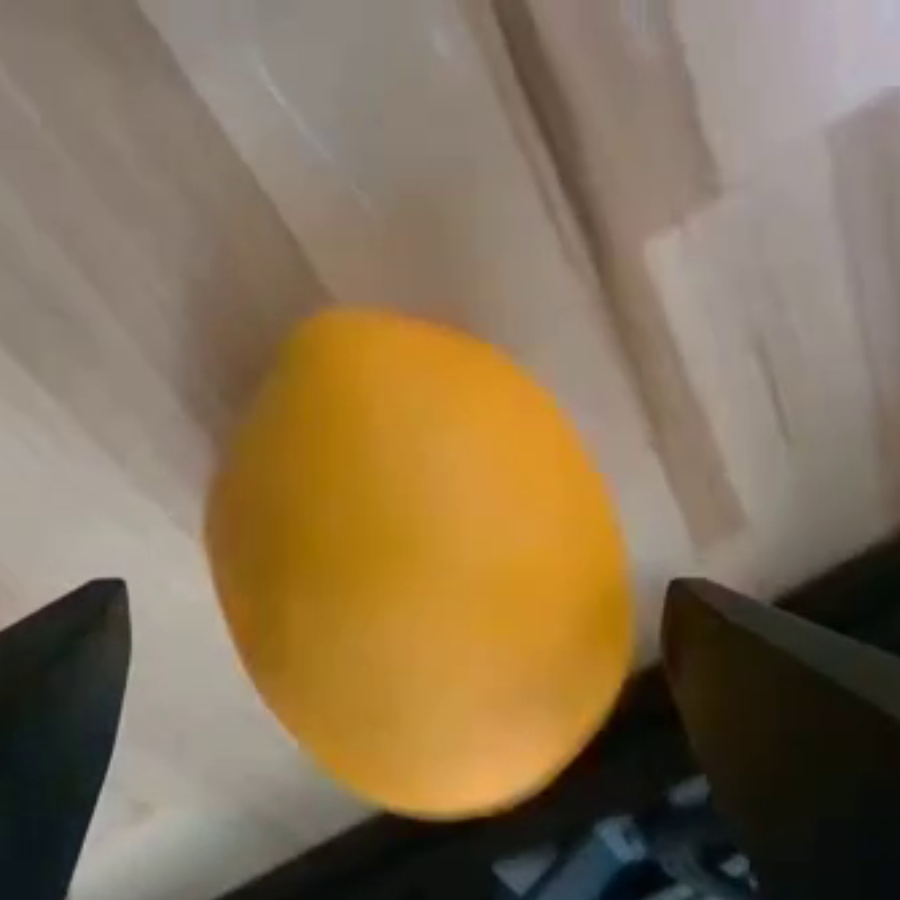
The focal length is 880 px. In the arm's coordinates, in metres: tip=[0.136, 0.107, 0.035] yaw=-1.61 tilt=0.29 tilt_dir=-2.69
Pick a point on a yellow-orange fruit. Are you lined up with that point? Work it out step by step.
Yellow-orange fruit: pixel (417, 554)
Where the gripper would land: (423, 627)
Offset right in the picture ≈ -0.001 m
Offset up in the picture ≈ 0.012 m
Picture right, in the arm's axes = (cos(yaw), sin(yaw)) = (cos(-1.61), sin(-1.61)) = (-0.039, -0.999)
Picture up, in the arm's axes = (-sin(yaw), cos(yaw)) = (0.999, -0.039)
Move = offset right × picture right + offset up × picture up = -0.001 × (-0.039, -0.999) + 0.012 × (0.999, -0.039) = (0.012, 0.001) m
Target = tip + move = (0.136, 0.107) + (0.012, 0.001) = (0.148, 0.108) m
Distance to move = √(0.012² + 0.001²) = 0.012 m
Lined up (within 0.02 m)? 0.012 < 0.02, so yes
